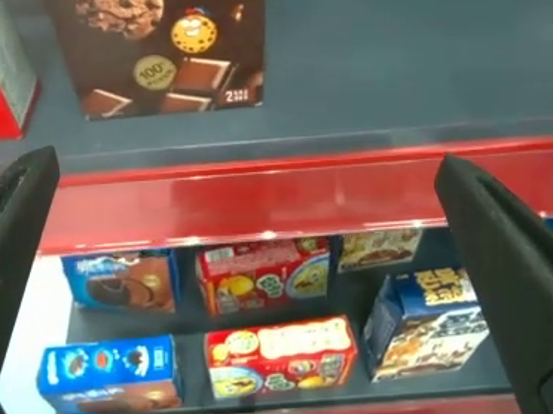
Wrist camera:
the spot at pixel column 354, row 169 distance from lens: 22 centimetres
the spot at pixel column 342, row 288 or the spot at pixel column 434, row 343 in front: The spot at pixel column 434, row 343
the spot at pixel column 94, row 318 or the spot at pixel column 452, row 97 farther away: The spot at pixel column 94, row 318
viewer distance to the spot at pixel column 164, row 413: 48 centimetres
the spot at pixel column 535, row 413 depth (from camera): 9 centimetres
